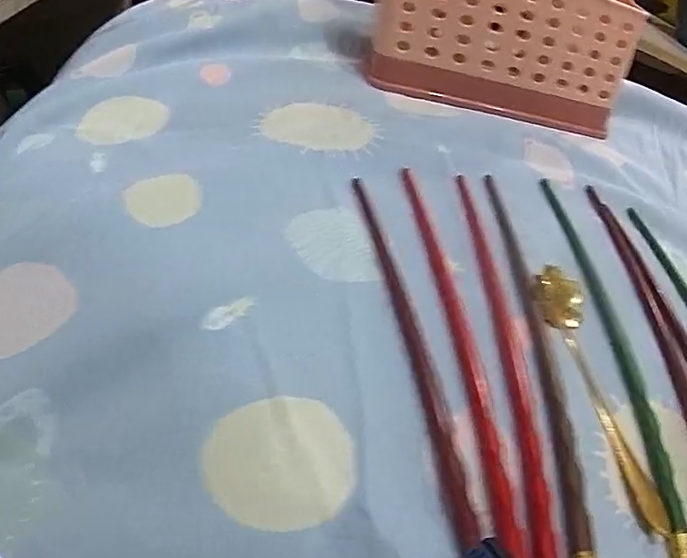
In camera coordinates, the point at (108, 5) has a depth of 0.60 meters.
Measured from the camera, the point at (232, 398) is 0.17 meters away.
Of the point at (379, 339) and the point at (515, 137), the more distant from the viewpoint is the point at (515, 137).
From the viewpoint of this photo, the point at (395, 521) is 0.15 meters away.
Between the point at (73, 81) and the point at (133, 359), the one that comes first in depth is the point at (133, 359).
